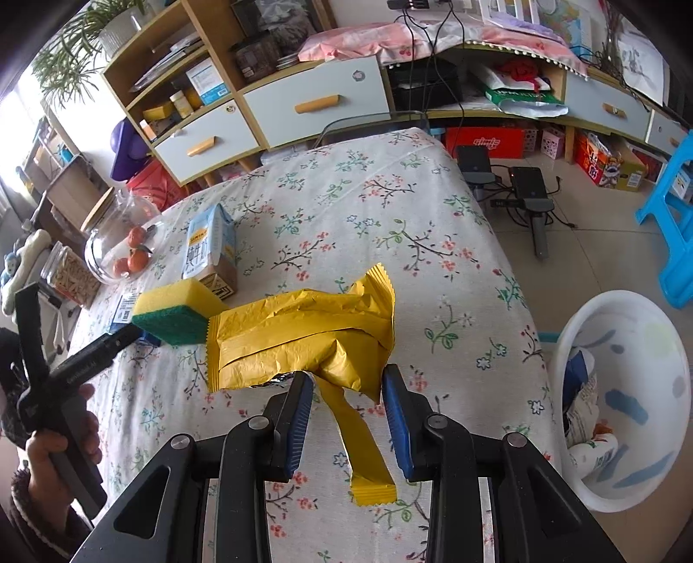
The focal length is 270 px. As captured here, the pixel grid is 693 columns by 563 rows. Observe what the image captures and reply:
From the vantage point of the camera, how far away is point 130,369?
22.7 cm

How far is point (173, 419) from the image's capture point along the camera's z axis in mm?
187

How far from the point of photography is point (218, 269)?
0.213 metres

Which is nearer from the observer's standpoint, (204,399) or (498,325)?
(498,325)

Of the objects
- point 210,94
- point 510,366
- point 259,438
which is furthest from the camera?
point 210,94

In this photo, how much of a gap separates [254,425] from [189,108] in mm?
981

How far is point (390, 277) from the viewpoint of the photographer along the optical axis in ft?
0.653

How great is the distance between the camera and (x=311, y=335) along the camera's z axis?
0.117 metres

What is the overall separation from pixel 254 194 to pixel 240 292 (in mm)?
159

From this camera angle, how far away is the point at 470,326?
0.163m

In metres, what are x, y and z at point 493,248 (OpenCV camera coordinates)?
(0.117, -0.045, 0.190)

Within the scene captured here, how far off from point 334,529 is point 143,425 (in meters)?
0.212

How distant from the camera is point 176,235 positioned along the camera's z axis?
0.328 metres

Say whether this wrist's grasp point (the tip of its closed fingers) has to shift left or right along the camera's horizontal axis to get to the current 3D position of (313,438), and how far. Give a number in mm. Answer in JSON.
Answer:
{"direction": "left", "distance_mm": 23}

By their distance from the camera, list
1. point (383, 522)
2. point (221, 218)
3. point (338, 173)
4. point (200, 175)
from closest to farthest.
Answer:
point (383, 522) < point (221, 218) < point (338, 173) < point (200, 175)

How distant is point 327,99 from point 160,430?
739mm

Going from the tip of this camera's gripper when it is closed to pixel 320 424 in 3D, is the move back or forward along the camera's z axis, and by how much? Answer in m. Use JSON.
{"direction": "forward", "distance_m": 0.030}

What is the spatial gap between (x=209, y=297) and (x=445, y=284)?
0.178 metres

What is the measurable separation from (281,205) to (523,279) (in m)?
0.509

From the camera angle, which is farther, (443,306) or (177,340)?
(177,340)

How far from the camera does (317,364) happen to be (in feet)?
0.369

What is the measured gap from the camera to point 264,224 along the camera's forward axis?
0.276 metres

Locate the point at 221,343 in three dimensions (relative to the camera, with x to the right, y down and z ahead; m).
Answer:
(-0.069, 0.021, 0.134)

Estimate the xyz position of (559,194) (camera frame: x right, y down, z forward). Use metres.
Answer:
(0.641, -0.334, 0.569)

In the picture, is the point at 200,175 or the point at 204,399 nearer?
the point at 204,399

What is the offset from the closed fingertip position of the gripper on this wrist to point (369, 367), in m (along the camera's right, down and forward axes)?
(0.008, -0.010, -0.017)

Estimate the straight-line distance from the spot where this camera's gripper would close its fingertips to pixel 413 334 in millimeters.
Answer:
63
